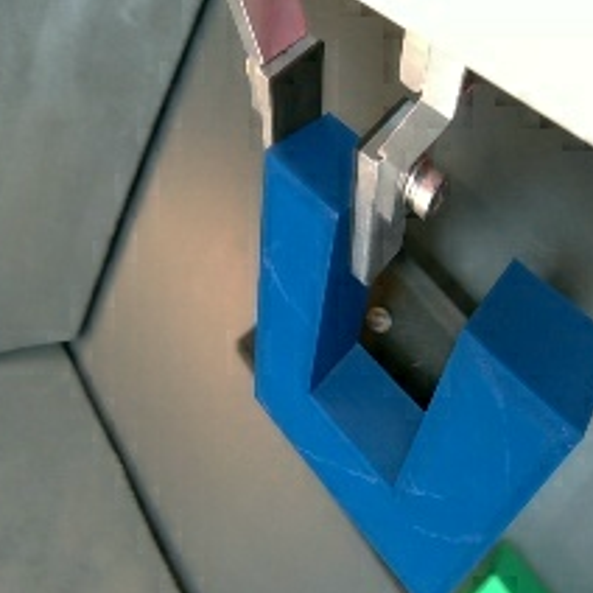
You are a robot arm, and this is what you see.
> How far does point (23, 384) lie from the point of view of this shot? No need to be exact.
36 cm
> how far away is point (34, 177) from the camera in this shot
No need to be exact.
31 cm
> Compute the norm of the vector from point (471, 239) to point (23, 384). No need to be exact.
35 cm
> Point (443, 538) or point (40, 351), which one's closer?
Point (443, 538)
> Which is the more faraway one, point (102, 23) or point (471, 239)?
Point (102, 23)
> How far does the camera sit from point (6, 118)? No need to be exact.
30 cm
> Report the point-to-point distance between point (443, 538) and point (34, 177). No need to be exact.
32 cm
